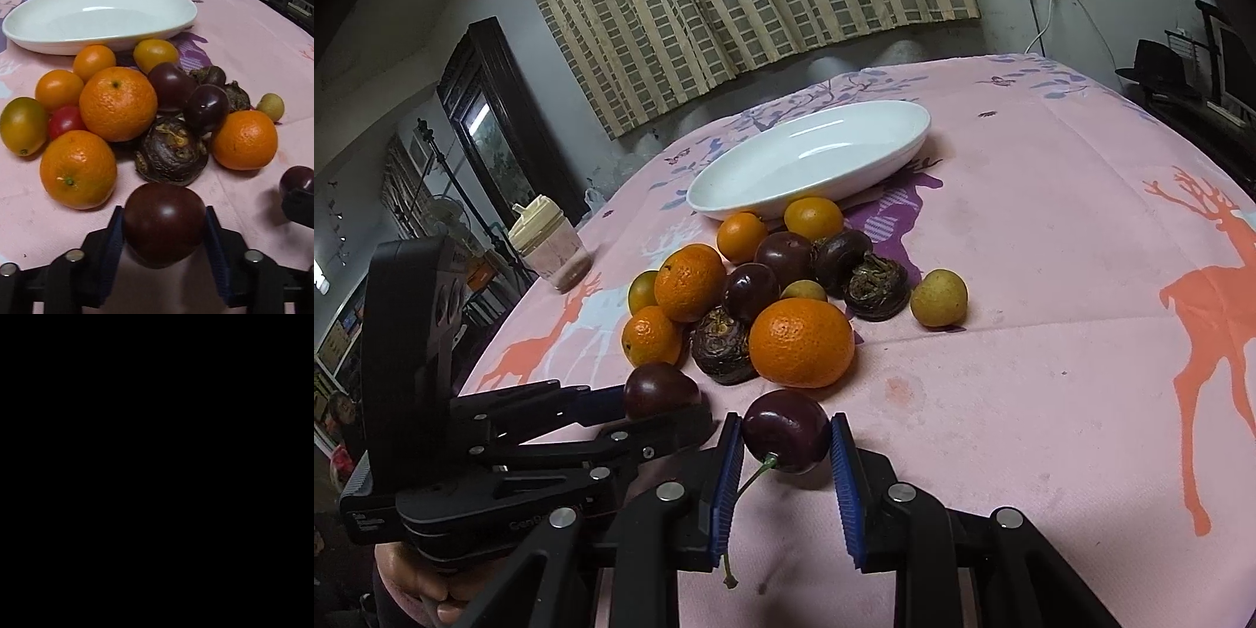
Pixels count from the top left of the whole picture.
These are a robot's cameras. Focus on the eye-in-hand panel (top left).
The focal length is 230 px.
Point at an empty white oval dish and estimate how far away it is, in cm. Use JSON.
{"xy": [100, 20], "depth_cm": 26.2}
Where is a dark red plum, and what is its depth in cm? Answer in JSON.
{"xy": [164, 228], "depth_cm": 9.4}
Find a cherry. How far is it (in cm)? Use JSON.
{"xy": [301, 180], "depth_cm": 10.7}
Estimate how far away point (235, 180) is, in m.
0.147
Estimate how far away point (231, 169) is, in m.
0.152
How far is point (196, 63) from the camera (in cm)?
22.7
